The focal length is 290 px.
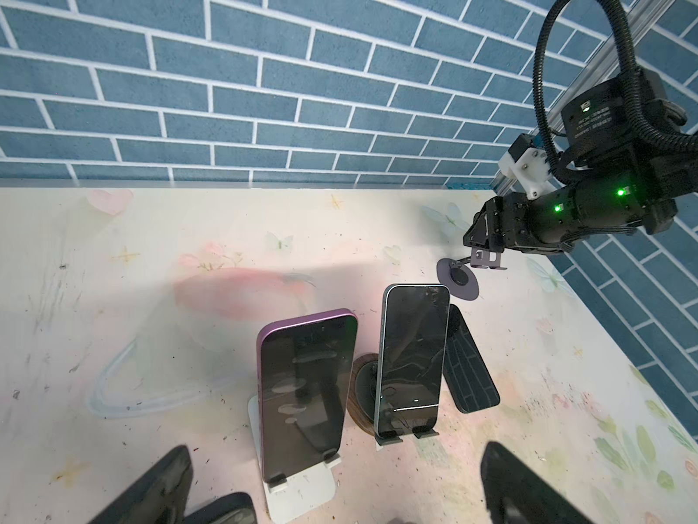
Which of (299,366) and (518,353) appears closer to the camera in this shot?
(299,366)

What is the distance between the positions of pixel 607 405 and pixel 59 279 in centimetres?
77.2

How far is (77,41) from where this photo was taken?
0.309 metres

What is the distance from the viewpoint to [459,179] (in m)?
0.709

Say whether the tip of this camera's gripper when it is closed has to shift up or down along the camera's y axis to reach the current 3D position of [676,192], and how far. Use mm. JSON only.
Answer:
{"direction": "up", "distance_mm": 106}

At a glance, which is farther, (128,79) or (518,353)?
(518,353)

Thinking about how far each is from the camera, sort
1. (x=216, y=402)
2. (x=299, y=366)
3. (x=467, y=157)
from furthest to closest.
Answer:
(x=467, y=157), (x=216, y=402), (x=299, y=366)

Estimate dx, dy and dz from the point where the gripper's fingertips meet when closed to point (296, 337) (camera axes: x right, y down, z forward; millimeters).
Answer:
(-29, -11, 90)

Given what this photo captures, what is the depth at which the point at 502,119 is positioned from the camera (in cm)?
61.4

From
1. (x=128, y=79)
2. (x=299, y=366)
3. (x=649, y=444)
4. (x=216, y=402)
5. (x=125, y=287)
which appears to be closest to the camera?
(x=299, y=366)

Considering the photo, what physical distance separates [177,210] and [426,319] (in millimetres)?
360

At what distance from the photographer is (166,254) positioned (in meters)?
0.365

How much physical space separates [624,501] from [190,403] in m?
0.556

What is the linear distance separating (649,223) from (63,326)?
1.818 feet

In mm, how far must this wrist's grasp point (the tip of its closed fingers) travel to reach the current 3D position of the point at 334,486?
239

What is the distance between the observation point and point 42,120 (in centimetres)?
34.5

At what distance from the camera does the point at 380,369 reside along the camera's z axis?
274 mm

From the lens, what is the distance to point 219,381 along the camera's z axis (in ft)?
0.986

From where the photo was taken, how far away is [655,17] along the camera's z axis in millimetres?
524

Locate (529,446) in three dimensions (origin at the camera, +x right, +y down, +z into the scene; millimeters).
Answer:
(235, 226, 380)

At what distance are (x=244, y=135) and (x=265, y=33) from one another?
0.129m

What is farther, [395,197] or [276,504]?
[395,197]

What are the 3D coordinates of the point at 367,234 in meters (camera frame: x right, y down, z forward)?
(0.030, -0.042, 0.509)

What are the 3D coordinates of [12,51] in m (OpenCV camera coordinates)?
(-0.342, -0.201, 0.297)

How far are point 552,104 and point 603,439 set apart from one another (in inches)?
22.51

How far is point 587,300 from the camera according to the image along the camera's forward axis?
0.651m

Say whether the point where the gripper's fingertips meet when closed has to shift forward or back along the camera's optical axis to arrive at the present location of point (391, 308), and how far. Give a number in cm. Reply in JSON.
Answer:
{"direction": "forward", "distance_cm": 17.7}
